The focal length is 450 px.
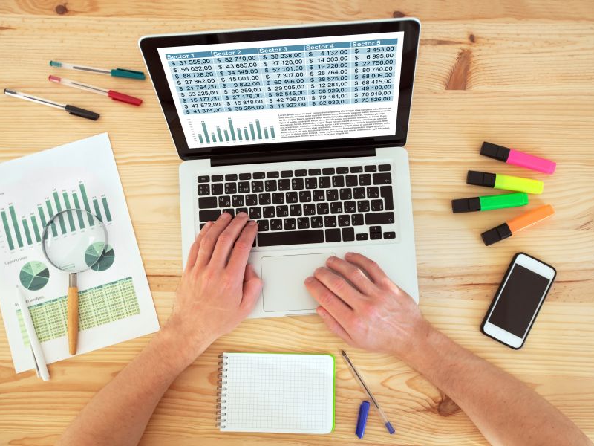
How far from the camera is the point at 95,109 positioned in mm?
994

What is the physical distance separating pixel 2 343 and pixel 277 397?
22.8 inches

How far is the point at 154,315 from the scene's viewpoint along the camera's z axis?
0.94 meters

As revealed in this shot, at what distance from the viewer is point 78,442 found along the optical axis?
85cm

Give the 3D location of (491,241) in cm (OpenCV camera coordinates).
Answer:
(39, 4, 89)

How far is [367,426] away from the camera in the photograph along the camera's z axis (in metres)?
0.89

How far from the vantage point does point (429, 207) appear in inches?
36.5

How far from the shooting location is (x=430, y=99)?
0.95 meters

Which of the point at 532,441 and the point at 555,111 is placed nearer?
the point at 532,441

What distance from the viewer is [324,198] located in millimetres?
903

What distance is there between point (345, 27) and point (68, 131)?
64cm

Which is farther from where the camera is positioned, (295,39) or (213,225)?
(213,225)

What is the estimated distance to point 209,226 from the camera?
904mm

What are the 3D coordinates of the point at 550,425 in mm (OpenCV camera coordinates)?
(443, 353, 778)

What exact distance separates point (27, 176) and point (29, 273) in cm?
21

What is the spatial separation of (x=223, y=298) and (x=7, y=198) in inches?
20.6

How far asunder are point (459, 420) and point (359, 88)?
67cm

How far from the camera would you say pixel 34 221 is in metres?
0.97

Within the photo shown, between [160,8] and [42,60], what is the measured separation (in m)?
0.28

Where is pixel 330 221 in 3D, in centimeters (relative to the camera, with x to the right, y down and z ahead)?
(7, 0, 90)

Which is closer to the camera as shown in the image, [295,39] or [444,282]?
[295,39]
